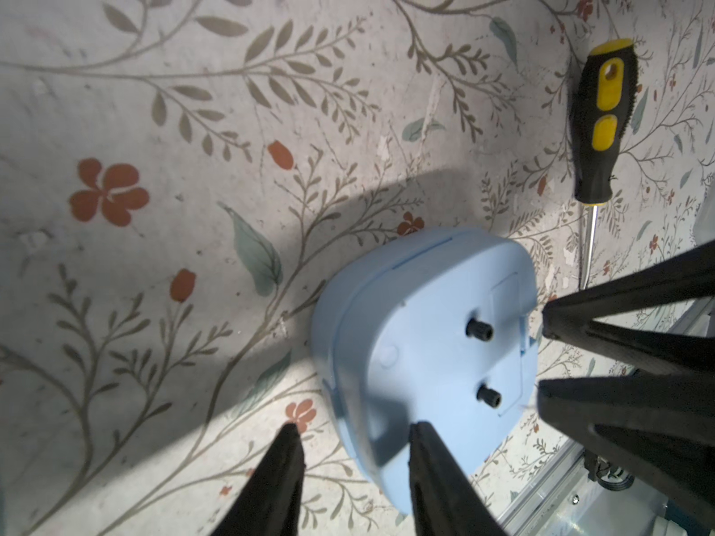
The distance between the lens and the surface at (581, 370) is 26 cm.
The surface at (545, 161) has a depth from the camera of 17 cm.
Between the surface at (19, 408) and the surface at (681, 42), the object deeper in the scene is the surface at (681, 42).
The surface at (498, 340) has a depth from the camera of 11 cm.
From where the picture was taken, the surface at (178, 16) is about 8 cm away.
